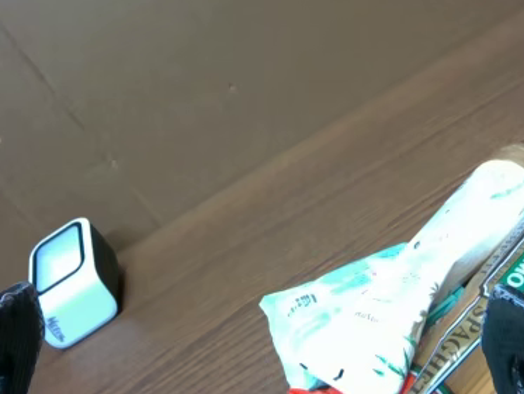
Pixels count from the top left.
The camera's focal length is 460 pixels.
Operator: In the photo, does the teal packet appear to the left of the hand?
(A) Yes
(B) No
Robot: (B)
